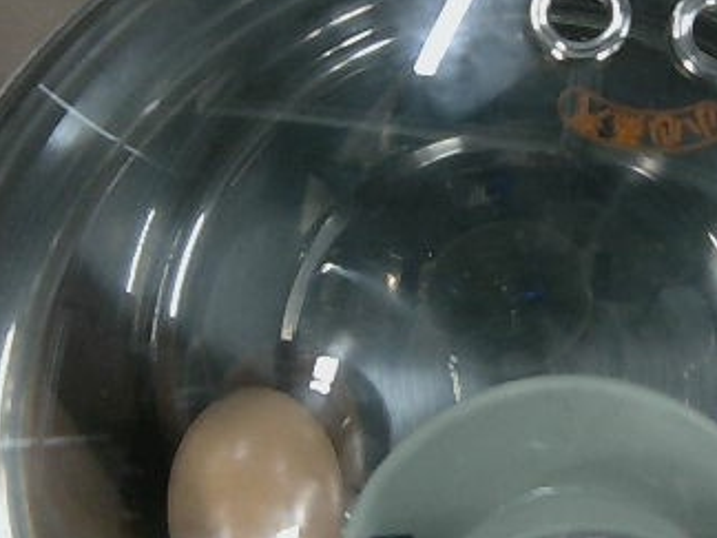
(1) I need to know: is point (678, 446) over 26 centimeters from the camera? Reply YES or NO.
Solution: NO
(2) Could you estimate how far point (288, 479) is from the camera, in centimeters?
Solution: 25 centimeters
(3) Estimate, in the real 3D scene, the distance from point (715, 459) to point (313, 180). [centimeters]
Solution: 14 centimeters
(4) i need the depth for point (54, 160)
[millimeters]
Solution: 190 millimeters
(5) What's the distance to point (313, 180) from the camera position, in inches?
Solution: 10 inches
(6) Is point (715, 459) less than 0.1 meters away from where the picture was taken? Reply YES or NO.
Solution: NO
